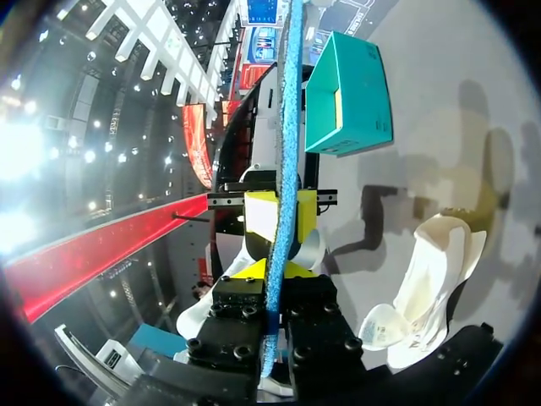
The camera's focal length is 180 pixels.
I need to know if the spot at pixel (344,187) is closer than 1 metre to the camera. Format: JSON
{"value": true}
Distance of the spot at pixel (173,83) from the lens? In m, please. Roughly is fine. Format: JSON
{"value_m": 5.10}
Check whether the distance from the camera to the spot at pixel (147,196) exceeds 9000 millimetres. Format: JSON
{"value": false}
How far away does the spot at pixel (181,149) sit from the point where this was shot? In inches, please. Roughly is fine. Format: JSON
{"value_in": 249}
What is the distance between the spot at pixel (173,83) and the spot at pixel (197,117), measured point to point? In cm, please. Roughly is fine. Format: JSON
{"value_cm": 182}
